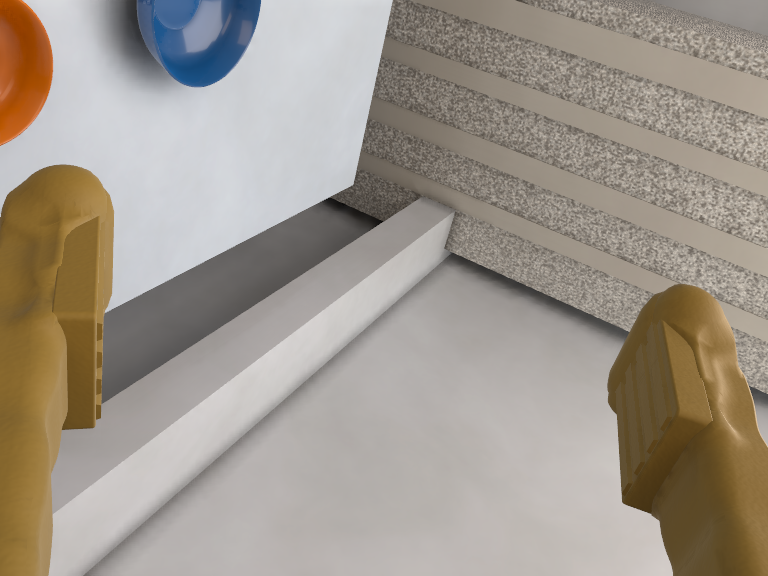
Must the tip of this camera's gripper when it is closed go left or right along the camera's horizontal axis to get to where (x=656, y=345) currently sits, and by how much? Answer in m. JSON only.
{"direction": "right", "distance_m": 0.049}

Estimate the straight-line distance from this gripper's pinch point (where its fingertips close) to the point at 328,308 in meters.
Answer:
1.196

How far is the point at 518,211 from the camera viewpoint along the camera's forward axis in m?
1.752

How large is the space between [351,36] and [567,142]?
2.230ft

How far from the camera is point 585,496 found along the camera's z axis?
1.284m

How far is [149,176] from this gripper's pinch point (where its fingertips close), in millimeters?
805

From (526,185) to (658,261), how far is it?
36.4 centimetres

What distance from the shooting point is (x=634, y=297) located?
5.563 ft

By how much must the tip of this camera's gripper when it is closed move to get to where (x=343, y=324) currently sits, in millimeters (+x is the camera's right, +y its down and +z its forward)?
(-85, 77, 1304)

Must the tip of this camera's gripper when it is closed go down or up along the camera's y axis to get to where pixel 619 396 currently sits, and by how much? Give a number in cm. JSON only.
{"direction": "down", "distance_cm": 2.1}

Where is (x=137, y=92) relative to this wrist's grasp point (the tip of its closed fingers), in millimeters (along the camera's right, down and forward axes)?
(-284, -226, 656)

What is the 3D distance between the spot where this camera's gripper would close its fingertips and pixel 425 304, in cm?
159.6

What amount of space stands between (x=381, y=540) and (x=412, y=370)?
0.455 meters

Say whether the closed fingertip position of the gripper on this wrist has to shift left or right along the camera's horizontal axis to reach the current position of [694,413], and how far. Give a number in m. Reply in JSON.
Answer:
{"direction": "right", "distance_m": 0.048}

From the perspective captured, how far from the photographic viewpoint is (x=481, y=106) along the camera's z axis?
1.692 meters

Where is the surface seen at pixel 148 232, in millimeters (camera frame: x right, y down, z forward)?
(-314, -74, 915)

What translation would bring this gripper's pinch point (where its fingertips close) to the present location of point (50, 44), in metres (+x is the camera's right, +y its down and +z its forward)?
(-0.296, -0.216, 0.473)

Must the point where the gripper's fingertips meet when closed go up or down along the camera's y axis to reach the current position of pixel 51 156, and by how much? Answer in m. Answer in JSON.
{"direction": "up", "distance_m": 0.139}

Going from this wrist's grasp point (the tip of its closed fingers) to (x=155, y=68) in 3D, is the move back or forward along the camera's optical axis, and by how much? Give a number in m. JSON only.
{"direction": "forward", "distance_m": 0.664}

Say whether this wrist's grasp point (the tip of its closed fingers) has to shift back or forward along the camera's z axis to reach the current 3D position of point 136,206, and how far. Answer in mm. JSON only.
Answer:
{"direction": "forward", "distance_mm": 737}
